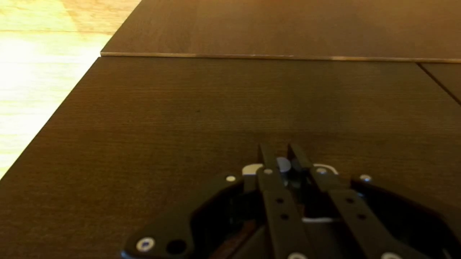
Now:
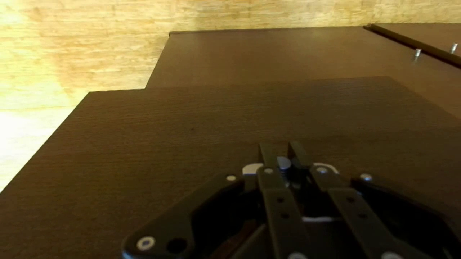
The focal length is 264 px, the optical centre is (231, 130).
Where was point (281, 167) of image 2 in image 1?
on the gripper
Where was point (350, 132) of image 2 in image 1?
moved
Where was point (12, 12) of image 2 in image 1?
out of view
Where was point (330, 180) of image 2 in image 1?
on the gripper
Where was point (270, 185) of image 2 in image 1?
on the gripper
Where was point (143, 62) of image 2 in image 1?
out of view
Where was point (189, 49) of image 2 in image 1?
out of view
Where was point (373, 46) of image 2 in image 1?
out of view
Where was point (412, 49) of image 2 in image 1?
out of view
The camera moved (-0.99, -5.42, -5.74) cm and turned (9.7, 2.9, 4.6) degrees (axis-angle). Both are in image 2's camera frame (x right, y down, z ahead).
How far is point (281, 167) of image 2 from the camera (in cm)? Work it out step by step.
In image 1: it moves with the camera, so can't triangulate
Estimated depth ~ 13.8 cm
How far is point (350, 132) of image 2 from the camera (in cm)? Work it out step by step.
In image 1: it moved, so can't triangulate
Estimated depth ~ 21.2 cm
